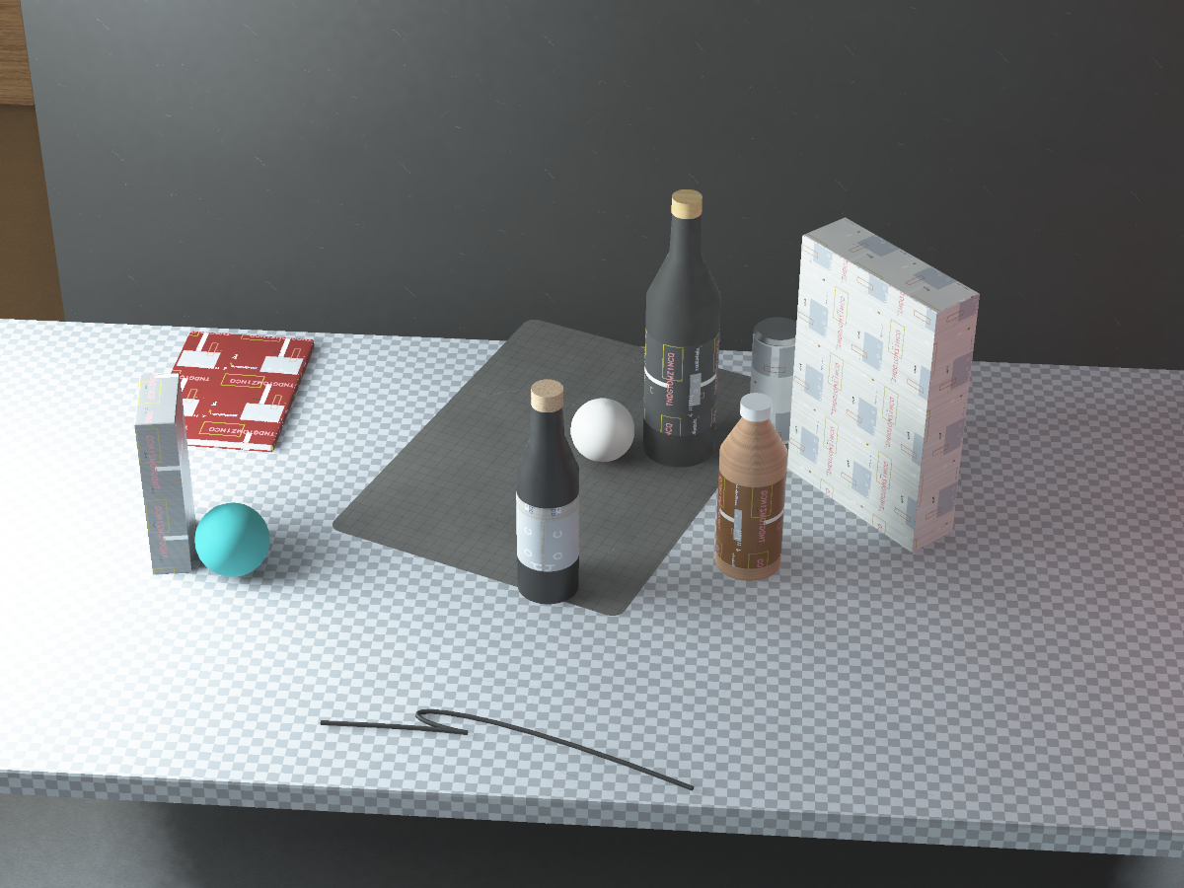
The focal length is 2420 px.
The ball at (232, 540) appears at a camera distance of 7.6ft.
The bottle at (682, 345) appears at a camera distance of 8.0ft.
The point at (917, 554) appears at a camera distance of 7.9ft.
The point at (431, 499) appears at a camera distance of 8.1ft.
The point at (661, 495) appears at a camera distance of 8.1ft.
